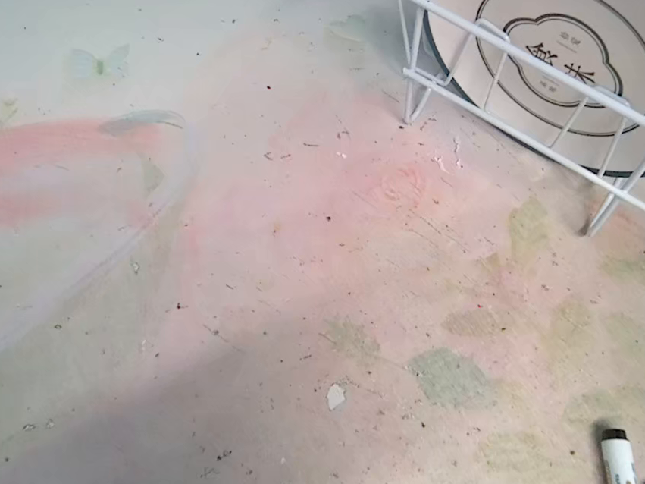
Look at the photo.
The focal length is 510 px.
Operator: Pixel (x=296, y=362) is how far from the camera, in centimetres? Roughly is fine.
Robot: 29 cm
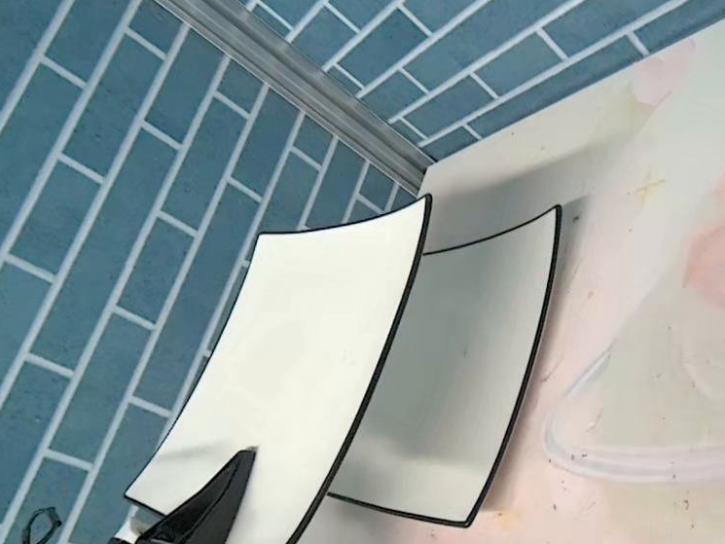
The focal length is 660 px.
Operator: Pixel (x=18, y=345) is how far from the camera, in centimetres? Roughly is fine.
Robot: 60 cm
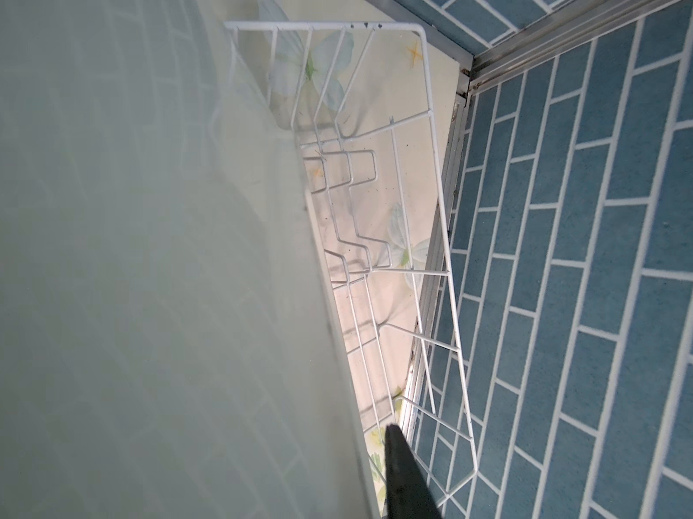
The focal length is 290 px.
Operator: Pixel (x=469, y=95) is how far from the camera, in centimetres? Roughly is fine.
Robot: 48 cm
